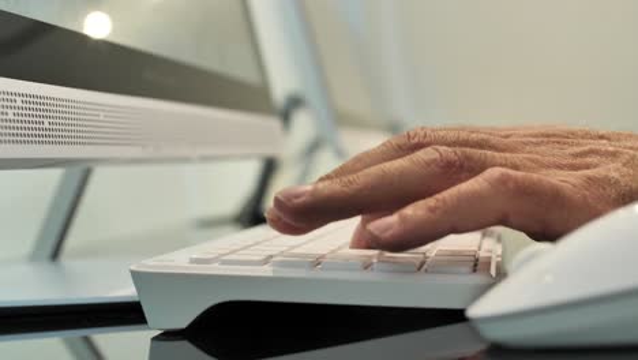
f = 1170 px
Give me the range from the camera to the metal stand leg at (60,214). Measure in cm.
62.7 cm
Give me the range from the camera to the white keyboard at (314,273). Measure in cm.
39.6 cm
Give me the range from the camera to point (323,273). Measure in cm.
39.5 cm
Give me the range from the camera to point (427,160). Measure in cm.
41.5 cm
Give me the range from the camera to point (147,109). Measure in cm.
57.6 cm
Give me the range from the camera to point (52,70). Measure in cm.
48.2 cm
How far is it from point (52,70) over to the metal stand leg at (60,214)? Measure in cm.
16.1 cm
